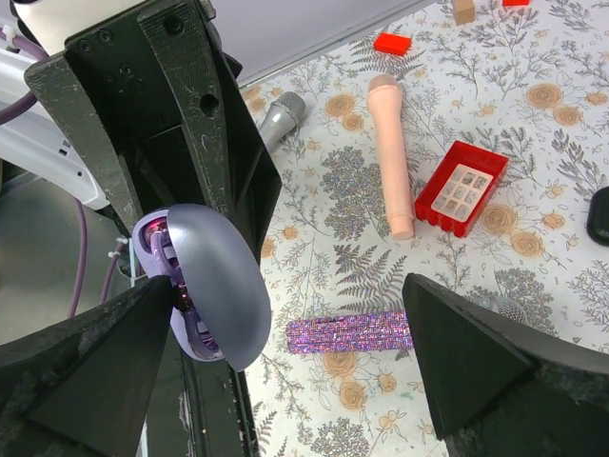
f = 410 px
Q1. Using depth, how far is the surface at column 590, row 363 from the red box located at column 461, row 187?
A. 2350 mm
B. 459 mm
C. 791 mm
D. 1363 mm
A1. B

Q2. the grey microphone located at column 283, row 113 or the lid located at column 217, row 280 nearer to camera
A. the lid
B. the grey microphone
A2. A

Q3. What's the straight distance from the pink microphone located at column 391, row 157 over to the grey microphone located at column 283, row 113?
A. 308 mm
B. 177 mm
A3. B

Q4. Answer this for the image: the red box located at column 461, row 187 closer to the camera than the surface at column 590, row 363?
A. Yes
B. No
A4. B

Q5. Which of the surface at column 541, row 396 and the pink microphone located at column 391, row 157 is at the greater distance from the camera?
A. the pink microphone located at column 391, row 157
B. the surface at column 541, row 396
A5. A

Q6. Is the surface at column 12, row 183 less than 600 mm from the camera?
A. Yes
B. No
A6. B

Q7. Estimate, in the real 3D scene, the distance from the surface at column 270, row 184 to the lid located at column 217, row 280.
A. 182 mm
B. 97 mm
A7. B

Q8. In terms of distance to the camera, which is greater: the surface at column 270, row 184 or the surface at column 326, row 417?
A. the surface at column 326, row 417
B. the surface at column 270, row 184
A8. A

